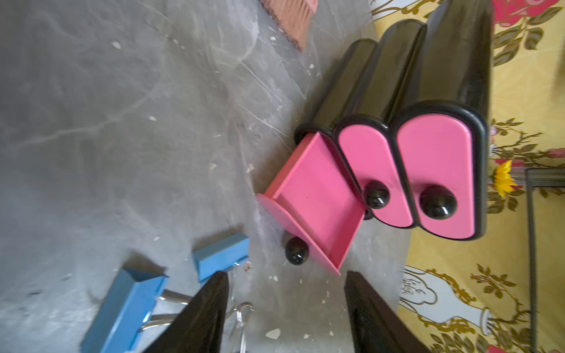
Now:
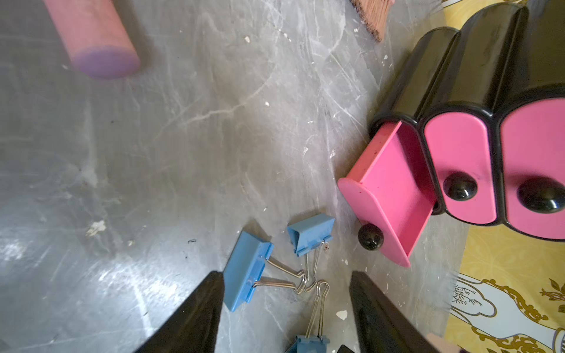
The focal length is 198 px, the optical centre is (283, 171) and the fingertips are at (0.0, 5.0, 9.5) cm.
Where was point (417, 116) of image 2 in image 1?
[332, 127]
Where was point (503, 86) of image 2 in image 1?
[399, 101]
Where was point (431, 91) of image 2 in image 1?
[347, 102]
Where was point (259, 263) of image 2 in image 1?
[145, 303]
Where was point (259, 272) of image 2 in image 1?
[149, 311]
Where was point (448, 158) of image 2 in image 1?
[363, 168]
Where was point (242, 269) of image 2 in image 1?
[112, 316]
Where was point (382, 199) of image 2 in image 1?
[309, 210]
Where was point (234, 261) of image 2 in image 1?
[106, 306]
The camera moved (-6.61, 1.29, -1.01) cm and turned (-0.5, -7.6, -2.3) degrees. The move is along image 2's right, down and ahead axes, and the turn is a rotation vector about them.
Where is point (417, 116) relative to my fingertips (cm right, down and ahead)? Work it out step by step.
Match in image 1: (332, 127)
Lens distortion: small
Without the rotation = (332, 127) rotated by (0.5, 7.6, 2.3) degrees = (363, 126)
Disparity in x = 363 - 417 = -54 px
Pixels from centre = 363 - 283 = 80 px
Depth = (focal length * move right - pixels from centre * move ahead) / disparity = (198 * (-6.61) - 80 * (-1.01)) / (-54) = (-1308.78 - (-80.8)) / (-54) = -1227.98 / (-54) = 22.7 cm
Right of the camera ≈ 15.4 cm
Down from the camera ≈ -5.9 cm
Offset = (right, down, depth) - fingertips = (15.4, -5.9, 22.7) - (0.0, 5.0, 9.5) = (15.4, -10.9, 13.2) cm
Is that point where the fingertips would close? no
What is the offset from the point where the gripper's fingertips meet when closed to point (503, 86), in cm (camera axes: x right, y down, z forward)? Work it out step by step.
Match in image 1: (399, 101)
Lens distortion: small
Without the rotation = (399, 101) rotated by (0.5, 7.6, 2.3) degrees = (441, 98)
Disparity in x = 441 - 503 = -62 px
Pixels from centre = 441 - 283 = 158 px
Depth = (focal length * move right - pixels from centre * move ahead) / disparity = (198 * (-6.61) - 158 * (-1.01)) / (-62) = (-1308.78 - (-159.58)) / (-62) = -1149.2 / (-62) = 18.5 cm
Right of the camera ≈ 20.7 cm
Down from the camera ≈ -7.5 cm
Offset = (right, down, depth) - fingertips = (20.7, -7.5, 18.5) - (0.0, 5.0, 9.5) = (20.7, -12.5, 9.0) cm
Is that point where the fingertips would close? no
